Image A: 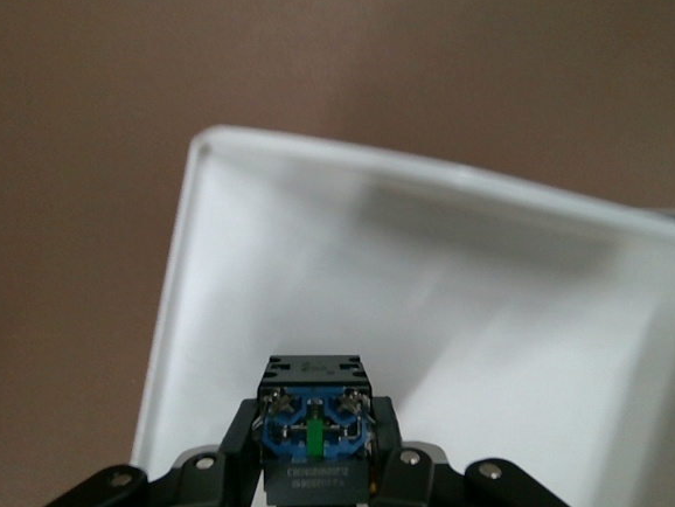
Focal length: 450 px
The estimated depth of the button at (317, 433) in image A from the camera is 131 mm.
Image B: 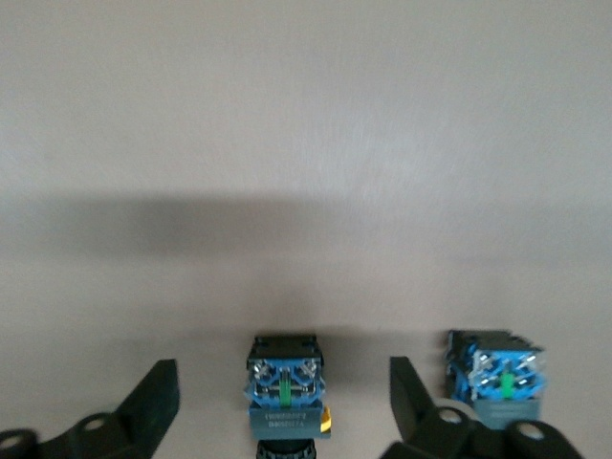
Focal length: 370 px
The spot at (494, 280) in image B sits 187 mm from the camera.
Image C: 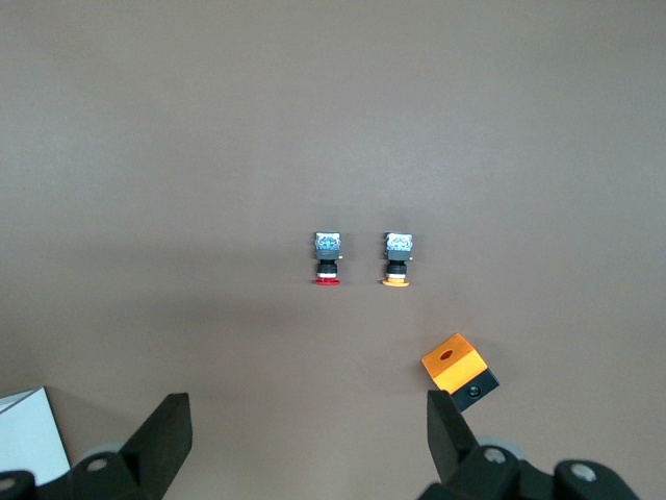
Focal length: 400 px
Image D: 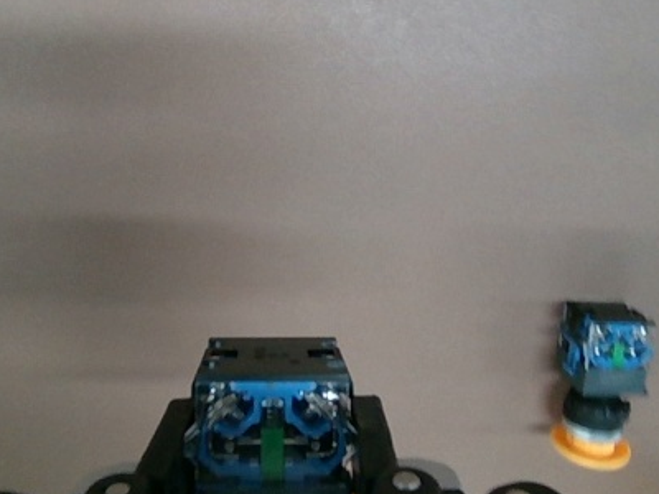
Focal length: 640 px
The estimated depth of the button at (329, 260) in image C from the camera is 587 mm.
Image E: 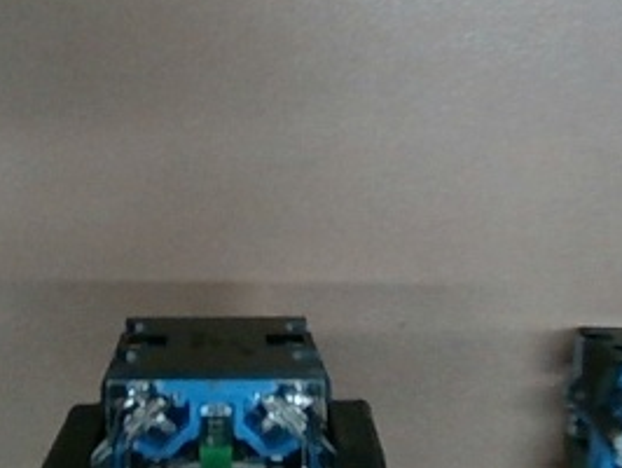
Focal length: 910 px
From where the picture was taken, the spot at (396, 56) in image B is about 173 mm away.
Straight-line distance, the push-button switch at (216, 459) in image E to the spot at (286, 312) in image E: 54 mm.
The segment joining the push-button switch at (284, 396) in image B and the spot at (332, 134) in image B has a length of 120 mm.
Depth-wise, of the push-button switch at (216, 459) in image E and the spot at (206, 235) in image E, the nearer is the push-button switch at (216, 459) in image E.
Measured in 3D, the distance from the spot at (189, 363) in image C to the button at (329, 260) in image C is 270 mm.
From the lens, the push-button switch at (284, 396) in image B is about 159 mm away.
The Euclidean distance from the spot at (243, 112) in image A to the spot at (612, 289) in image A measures 257 mm.
